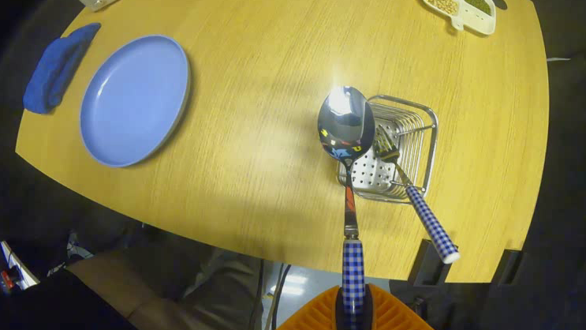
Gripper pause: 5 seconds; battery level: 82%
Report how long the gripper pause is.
5 seconds.
distance from the wooden table at <255, 51> to the surface at <508, 230>? [cm] Roughly is fine. Reply in plain English.
I'd say 49 centimetres.
If you stretched a string from the surface at <519, 30> straight to the surface at <502, 208>, how long would it be? [cm] Roughly is fine. Reply in plain English.
About 44 centimetres, straight-line.
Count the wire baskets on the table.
There is one wire basket.
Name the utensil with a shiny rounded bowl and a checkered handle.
A spoon.
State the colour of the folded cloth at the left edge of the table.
The cloth is blue.
